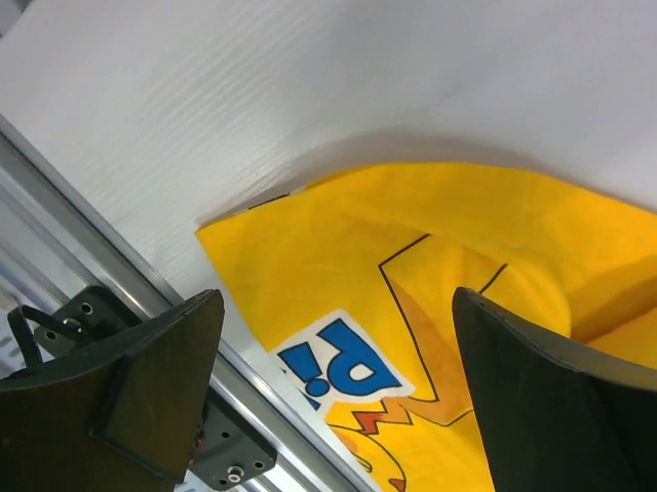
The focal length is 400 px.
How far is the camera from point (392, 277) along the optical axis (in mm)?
250

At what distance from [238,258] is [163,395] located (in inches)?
6.29

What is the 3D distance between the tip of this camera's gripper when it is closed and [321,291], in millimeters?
112

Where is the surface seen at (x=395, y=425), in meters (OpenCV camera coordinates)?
(0.046, 0.133, 0.295)

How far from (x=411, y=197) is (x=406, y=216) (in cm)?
1.2

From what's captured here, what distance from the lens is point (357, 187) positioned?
0.219 meters

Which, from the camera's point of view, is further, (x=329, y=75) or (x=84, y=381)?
(x=329, y=75)

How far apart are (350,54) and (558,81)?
0.348 ft

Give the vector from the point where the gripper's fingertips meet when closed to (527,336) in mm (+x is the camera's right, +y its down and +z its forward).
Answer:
(45, 2, -54)

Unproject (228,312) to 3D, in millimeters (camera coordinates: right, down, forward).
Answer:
(-73, 45, 277)

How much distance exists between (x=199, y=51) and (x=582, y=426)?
0.225m

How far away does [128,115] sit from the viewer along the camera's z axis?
226 millimetres

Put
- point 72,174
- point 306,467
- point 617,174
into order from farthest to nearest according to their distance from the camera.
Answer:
point 306,467 > point 72,174 > point 617,174

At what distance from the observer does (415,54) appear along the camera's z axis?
20.1cm

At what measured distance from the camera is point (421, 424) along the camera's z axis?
0.946 ft

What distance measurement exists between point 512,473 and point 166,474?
0.087 m

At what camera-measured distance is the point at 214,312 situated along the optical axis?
140 mm

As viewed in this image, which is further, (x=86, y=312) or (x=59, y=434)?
(x=86, y=312)

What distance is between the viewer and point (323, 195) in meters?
0.225

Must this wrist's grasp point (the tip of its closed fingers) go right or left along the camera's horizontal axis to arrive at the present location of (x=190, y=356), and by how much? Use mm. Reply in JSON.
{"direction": "left", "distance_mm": 43}

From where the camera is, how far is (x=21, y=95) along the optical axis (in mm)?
228

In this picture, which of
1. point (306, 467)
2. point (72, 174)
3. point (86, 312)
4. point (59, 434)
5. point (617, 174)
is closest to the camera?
point (59, 434)

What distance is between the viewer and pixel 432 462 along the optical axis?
1.025ft

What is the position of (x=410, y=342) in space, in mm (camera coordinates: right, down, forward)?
(50, 63, 262)

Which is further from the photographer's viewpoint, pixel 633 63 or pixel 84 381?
pixel 633 63

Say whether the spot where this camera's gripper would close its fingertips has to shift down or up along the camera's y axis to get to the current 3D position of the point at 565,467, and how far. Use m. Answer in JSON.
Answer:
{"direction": "down", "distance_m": 0.023}

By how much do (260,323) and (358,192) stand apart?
0.379ft
